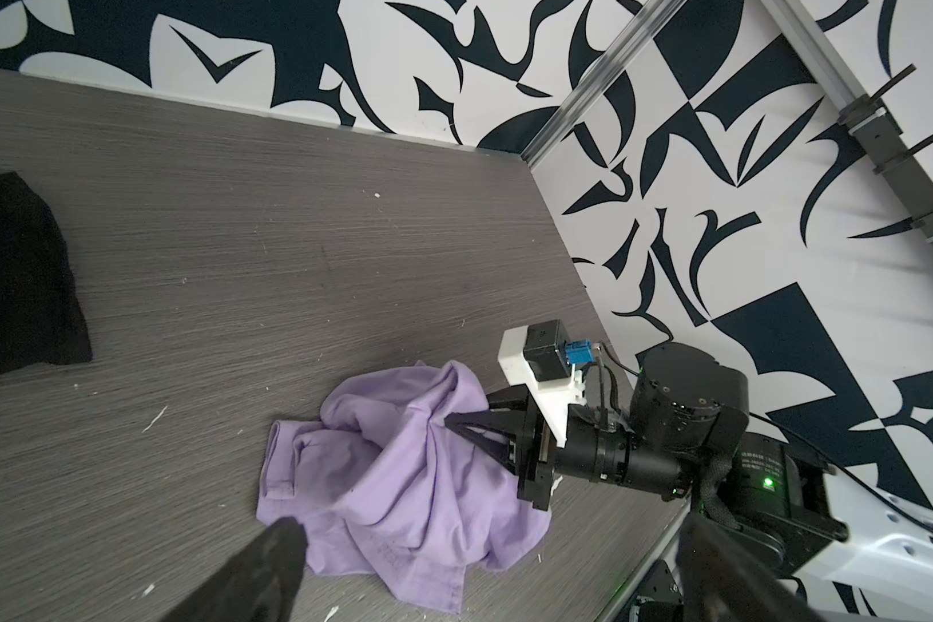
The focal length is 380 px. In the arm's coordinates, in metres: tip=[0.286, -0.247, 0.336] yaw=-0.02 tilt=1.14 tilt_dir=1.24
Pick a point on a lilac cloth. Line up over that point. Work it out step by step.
Lilac cloth: pixel (398, 499)
Spot straight below the gripper: (265, 578)
Gap right in the picture ~ 0.069 m
Gap up in the picture ~ 0.048 m
Picture right, in the arm's axes = (cos(yaw), sin(yaw)) = (cos(-0.02), sin(-0.02)) = (1.000, -0.020)
Picture up, in the arm's axes = (-sin(yaw), cos(yaw)) = (0.020, 1.000)
Move = gap right * picture right + gap up * picture up = 0.069 * (1.000, -0.020) + 0.048 * (0.020, 1.000) = (0.070, 0.047) m
Goal = tip + move = (0.286, -0.247) + (0.070, 0.047) = (0.356, -0.200) m
Length of the move = sqrt(0.070**2 + 0.047**2) = 0.084 m
Lined up to begin with (within 0.02 m)? 0.084 >= 0.02, so no
